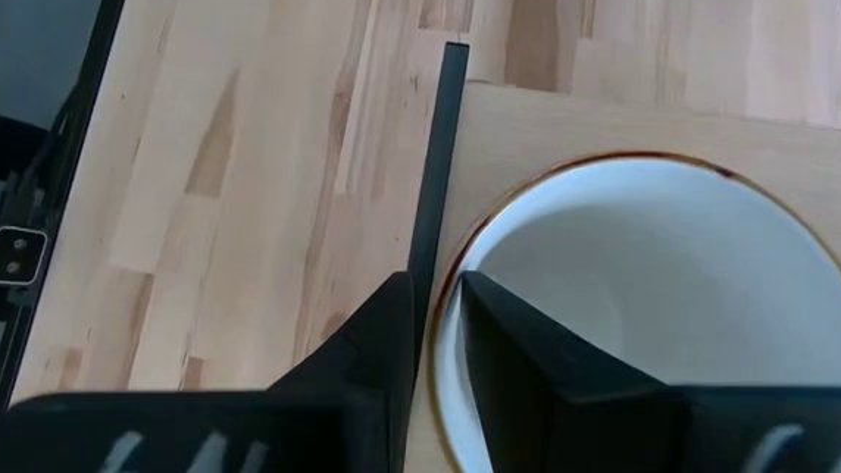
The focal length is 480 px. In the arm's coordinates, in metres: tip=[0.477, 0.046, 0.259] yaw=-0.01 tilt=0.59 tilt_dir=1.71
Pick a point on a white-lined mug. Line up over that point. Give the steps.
White-lined mug: pixel (646, 246)
Going straight down, the gripper lands at: (443, 311)
Offset right in the picture ≈ 0.058 m
Offset up in the picture ≈ 0.015 m
Picture right, in the arm's axes = (cos(yaw), sin(yaw)) = (cos(-0.01), sin(-0.01)) = (1.000, -0.010)
Picture up, in the arm's axes = (-sin(yaw), cos(yaw)) = (0.010, 1.000)
Move = offset right · picture right + offset up · picture up = 0.058 · (1.000, -0.010) + 0.015 · (0.010, 1.000) = (0.058, 0.014) m
Goal = tip + move = (0.477, 0.046) + (0.058, 0.014) = (0.535, 0.060) m
Length of the move = √(0.058² + 0.014²) = 0.060 m
Already lined up (within 0.02 m)? 0.060 ≥ 0.02, so no
